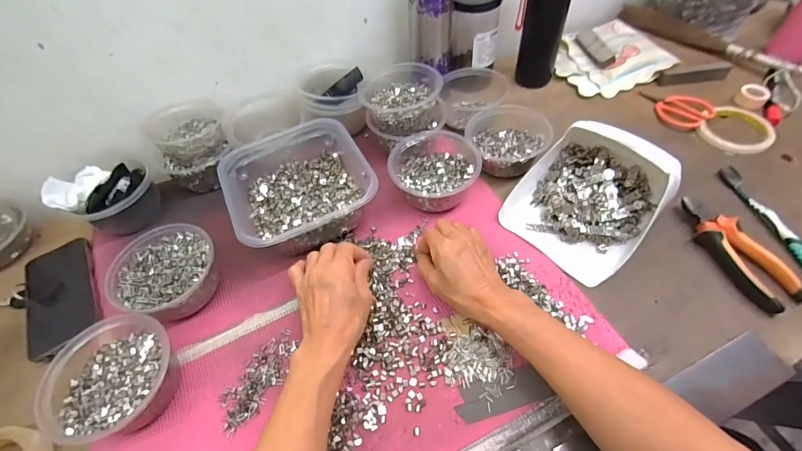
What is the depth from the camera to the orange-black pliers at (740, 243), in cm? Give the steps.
Edge pixels: (684, 196), (797, 303)
Real span across the view: about 18.1 cm
Span in the image = sqrt((797 - 684)^2 + (303 - 196)^2) = 156 px
Focal length: about 380 px
Distance = focal length * real span / span in the image = 380 * 18.1 / 156 = 44.1 cm
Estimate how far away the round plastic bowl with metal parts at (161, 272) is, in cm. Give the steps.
Edge pixels: (104, 281), (219, 280)
Real span across the view: about 13.7 cm
Span in the image = sqrt((219 - 104)^2 + (281 - 280)^2) = 115 px
Distance = focal length * real span / span in the image = 380 * 13.7 / 115 = 45.3 cm
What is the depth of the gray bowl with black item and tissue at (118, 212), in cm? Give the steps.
Edge pixels: (45, 204), (158, 188)
Real span across the view: about 15.6 cm
Span in the image = sqrt((158 - 45)^2 + (204 - 188)^2) = 114 px
Distance = focal length * real span / span in the image = 380 * 15.6 / 114 = 52.0 cm
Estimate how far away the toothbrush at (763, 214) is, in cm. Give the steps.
Edge pixels: (721, 168), (801, 257)
Real span across the view: about 14.8 cm
Span in the image = sqrt((801 - 721)^2 + (257 - 168)^2) = 120 px
Distance = focal length * real span / span in the image = 380 * 14.8 / 120 = 46.9 cm
